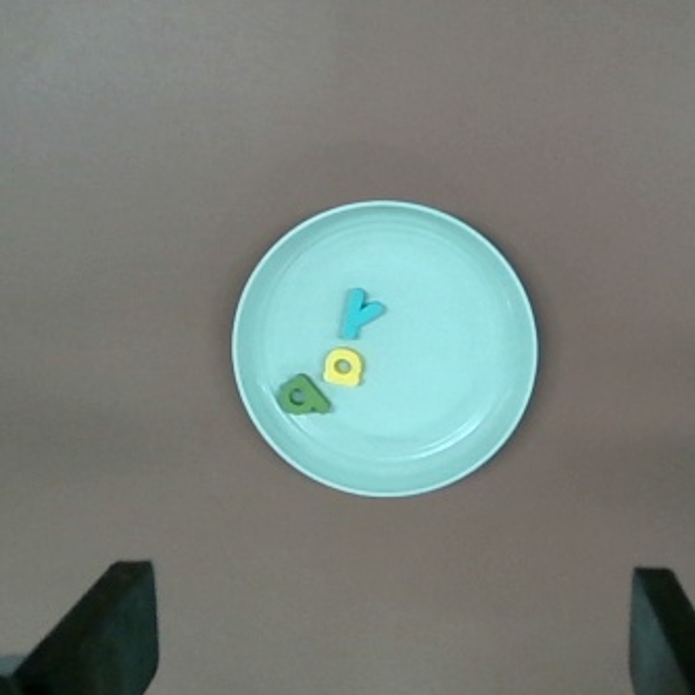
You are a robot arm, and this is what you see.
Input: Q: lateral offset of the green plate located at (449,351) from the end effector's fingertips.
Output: right by 1.2cm
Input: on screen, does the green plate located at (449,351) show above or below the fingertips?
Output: above
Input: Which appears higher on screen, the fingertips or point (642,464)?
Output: point (642,464)
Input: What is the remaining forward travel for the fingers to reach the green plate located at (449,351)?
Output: 38.1cm
